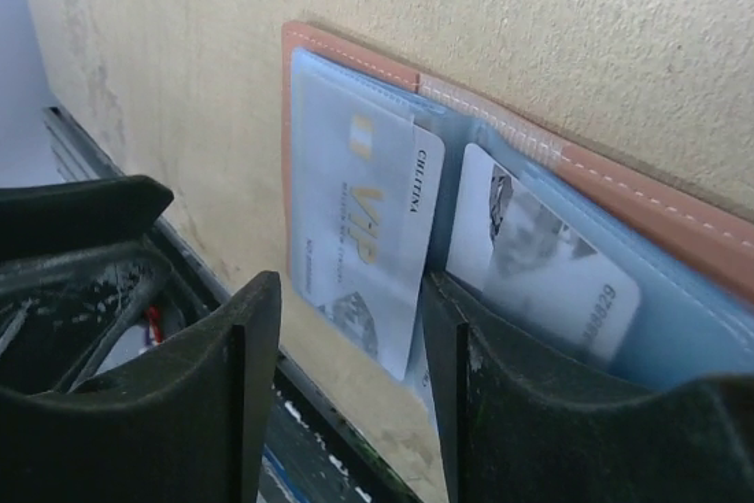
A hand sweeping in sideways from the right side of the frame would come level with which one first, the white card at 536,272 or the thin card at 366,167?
The white card.
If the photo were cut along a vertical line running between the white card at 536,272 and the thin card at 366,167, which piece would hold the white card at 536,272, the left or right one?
Right.
